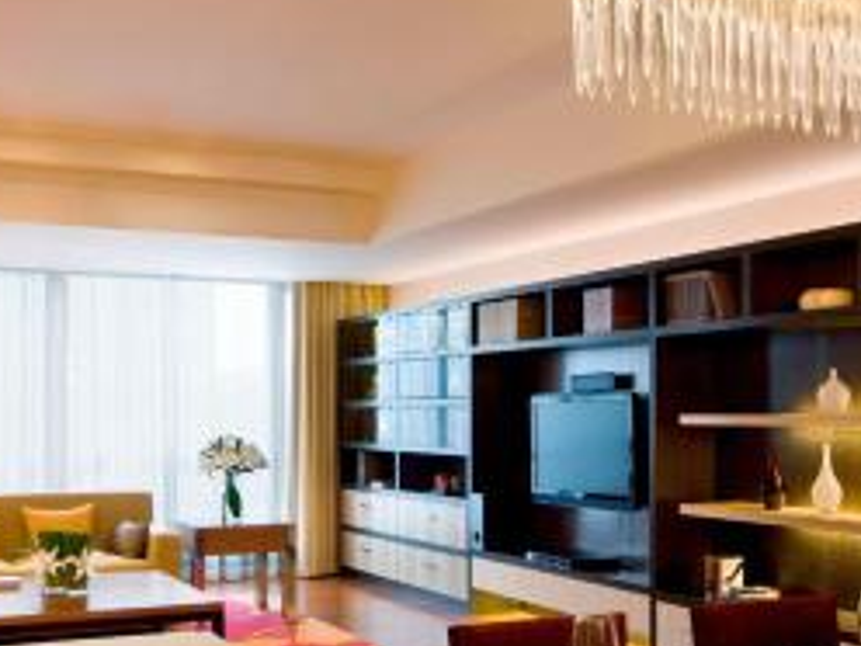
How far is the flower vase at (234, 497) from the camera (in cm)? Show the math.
Edges: (231, 471), (234, 523)
Physical span ≈ 32.2 cm
Span in the image = √((234 − 231)² + (523 − 471)²) = 52 px
Focal length ≈ 1190 px
Distance from the camera = focal length × physical span / span in the image = 1190 × 32.2 / 52 = 736.9 cm
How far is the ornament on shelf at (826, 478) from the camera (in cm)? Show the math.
Edges: (831, 444), (813, 509)
Physical span ≈ 28.2 cm
Span in the image = √((831 − 813)² + (509 − 444)²) = 67 px
Distance from the camera = focal length × physical span / span in the image = 1190 × 28.2 / 67 = 500.9 cm
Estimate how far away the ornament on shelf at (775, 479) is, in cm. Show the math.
Edges: (774, 455), (774, 511)
Physical span ≈ 25.0 cm
Span in the image = 511 − 455 = 56 px
Distance from the camera = focal length × physical span / span in the image = 1190 × 25.0 / 56 = 531.2 cm
